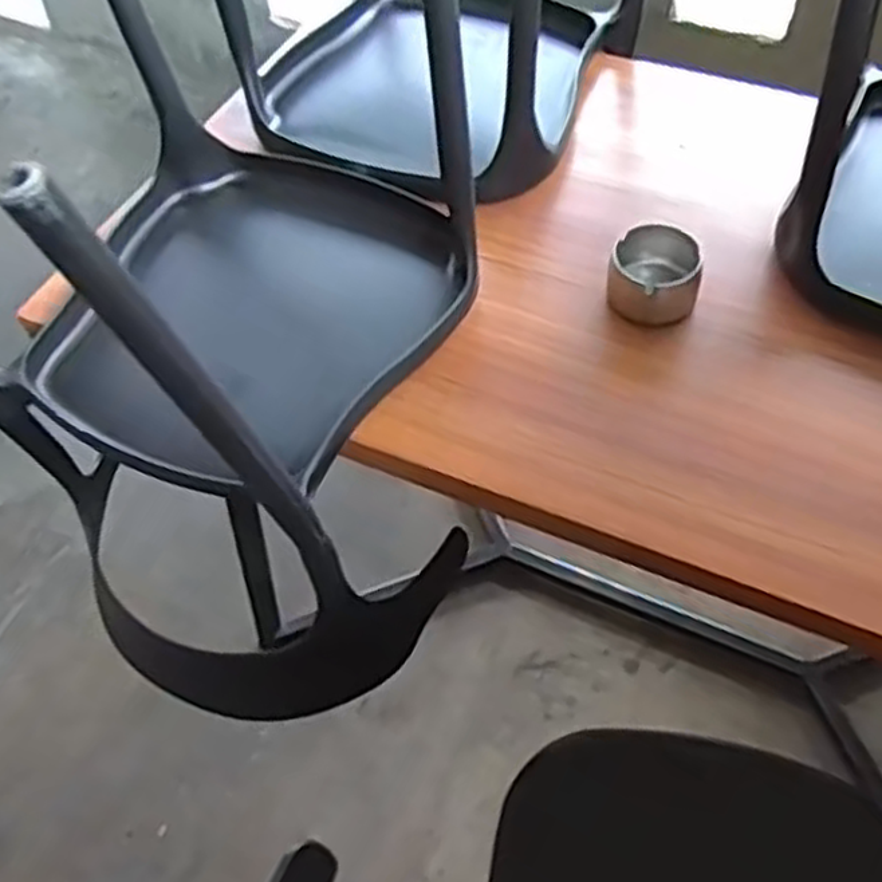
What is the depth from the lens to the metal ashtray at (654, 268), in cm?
83.3
